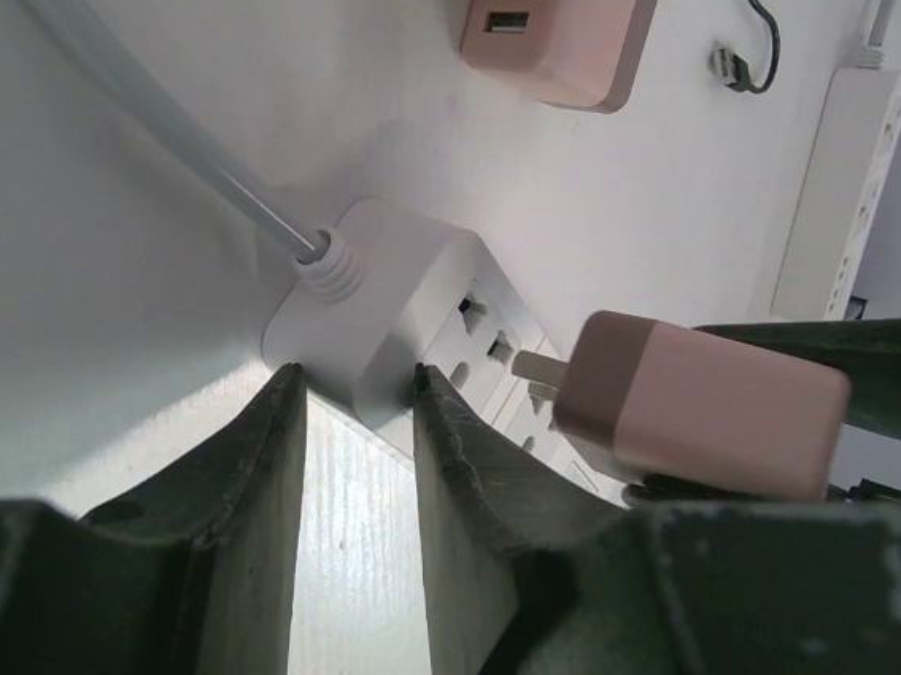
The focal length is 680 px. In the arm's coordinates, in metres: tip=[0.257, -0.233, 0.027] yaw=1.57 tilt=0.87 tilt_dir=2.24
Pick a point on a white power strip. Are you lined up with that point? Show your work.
White power strip: at (870, 94)
Where the gripper would land if lowered vertically: (358, 378)
Error right in the picture ~ 0.392 m
Error up in the picture ~ 0.033 m
Picture right, in the arm's axes = (cos(yaw), sin(yaw)) = (cos(1.57), sin(1.57)) = (0.001, 1.000)
Picture up, in the arm's axes = (-sin(yaw), cos(yaw)) = (-1.000, 0.001)
Move = error right * picture right + error up * picture up = 0.392 * (0.001, 1.000) + 0.033 * (-1.000, 0.001) = (-0.033, 0.392) m
New position = tip + move = (0.257, -0.233) + (-0.033, 0.392) = (0.224, 0.159) m
Distance to move = sqrt((-0.033)**2 + 0.392**2) = 0.393 m
Lined up (within 0.02 m)? 0.393 >= 0.02, so no
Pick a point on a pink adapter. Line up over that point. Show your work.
Pink adapter: at (556, 43)
Where the gripper would land if lowered vertically: (358, 378)
Error right in the picture ~ 0.058 m
Error up in the picture ~ 0.068 m
Picture right, in the arm's axes = (cos(yaw), sin(yaw)) = (cos(1.57), sin(1.57)) = (0.001, 1.000)
Picture up, in the arm's axes = (-sin(yaw), cos(yaw)) = (-1.000, 0.001)
Move = error right * picture right + error up * picture up = 0.058 * (0.001, 1.000) + 0.068 * (-1.000, 0.001) = (-0.068, 0.058) m
New position = tip + move = (0.257, -0.233) + (-0.068, 0.058) = (0.189, -0.175) m
Distance to move = sqrt((-0.068)**2 + 0.058**2) = 0.089 m
Lined up to begin with (within 0.02 m)? 0.089 >= 0.02, so no
